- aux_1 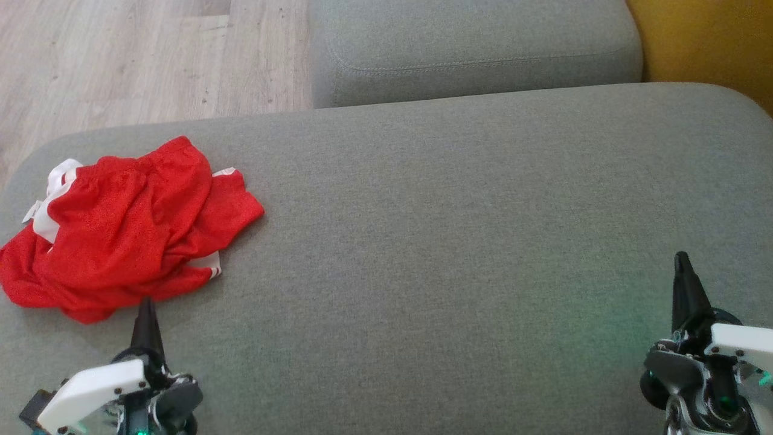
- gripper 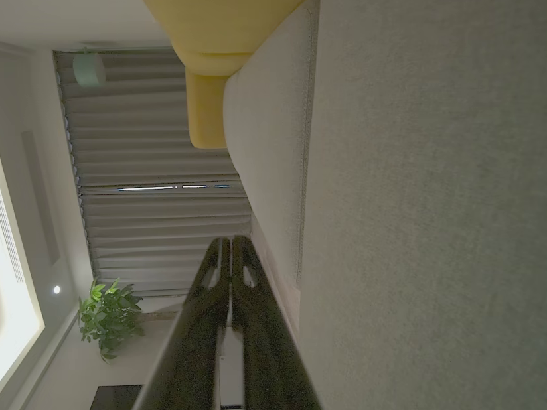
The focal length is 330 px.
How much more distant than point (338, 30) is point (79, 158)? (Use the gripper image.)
3.11 metres.
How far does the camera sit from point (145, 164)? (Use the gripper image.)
3.57 metres.
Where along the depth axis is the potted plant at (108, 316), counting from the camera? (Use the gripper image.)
3.06 metres.
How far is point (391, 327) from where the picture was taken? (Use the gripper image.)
0.21 metres.
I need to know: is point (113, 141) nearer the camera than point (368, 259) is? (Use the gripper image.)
No.
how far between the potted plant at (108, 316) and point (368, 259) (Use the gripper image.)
3.48 metres.
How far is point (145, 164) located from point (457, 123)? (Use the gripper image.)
3.75 metres.
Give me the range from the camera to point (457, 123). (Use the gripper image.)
0.17 metres.
